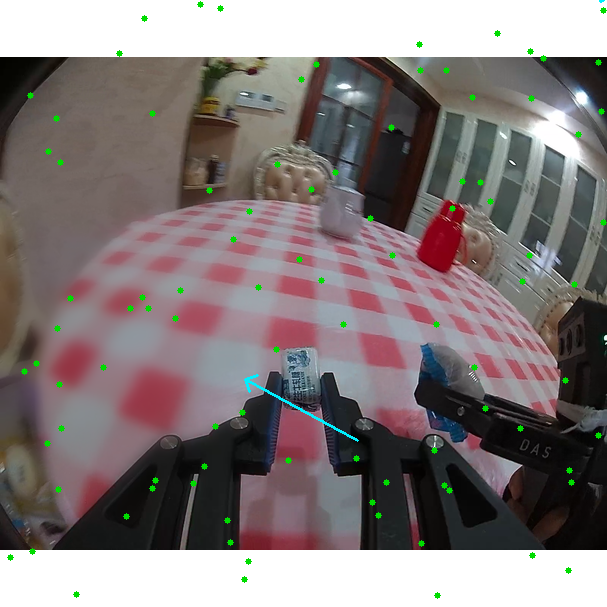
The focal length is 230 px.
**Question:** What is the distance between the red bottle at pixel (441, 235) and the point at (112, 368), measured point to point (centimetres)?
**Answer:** Close to 80 cm.

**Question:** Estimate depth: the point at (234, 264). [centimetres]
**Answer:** It's about 37 cm away.

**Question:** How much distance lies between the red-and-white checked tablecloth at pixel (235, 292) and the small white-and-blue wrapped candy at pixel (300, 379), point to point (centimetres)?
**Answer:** I'd say 22 cm.

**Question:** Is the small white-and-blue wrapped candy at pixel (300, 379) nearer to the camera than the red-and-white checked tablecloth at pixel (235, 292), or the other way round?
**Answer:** Pretty sure it's the small white-and-blue wrapped candy.

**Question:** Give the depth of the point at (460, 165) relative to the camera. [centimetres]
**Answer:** The point at (460, 165) sits about 144 cm away.

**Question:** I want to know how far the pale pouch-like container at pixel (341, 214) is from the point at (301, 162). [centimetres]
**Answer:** My estimate is 97 cm.

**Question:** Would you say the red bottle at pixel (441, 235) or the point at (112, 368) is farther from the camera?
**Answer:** the red bottle at pixel (441, 235)

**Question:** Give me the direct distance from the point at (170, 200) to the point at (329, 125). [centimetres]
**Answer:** Estimated: 133 cm.

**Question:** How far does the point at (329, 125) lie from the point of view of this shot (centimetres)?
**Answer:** Around 131 cm.

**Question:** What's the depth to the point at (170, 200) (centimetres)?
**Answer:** 80 cm.

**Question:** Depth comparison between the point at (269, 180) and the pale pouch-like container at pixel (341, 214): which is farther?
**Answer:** The more distant is the point at (269, 180).

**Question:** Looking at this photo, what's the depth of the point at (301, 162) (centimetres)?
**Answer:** It's 122 cm away.

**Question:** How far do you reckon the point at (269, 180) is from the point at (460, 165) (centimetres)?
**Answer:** Somewhere around 180 cm.

